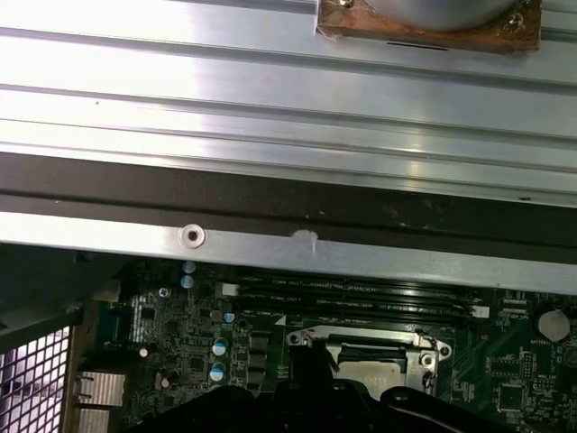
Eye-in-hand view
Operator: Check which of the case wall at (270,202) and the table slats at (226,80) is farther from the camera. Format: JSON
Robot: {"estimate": "table slats"}
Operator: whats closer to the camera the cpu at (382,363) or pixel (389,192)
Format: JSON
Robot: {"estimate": "pixel (389,192)"}
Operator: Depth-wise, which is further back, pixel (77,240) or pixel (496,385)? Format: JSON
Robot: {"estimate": "pixel (496,385)"}
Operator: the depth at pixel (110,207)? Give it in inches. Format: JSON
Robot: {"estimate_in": 2.9}
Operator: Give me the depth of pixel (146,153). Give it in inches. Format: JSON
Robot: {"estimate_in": 9.9}
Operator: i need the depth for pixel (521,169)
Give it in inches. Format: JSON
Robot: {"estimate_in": 10.3}
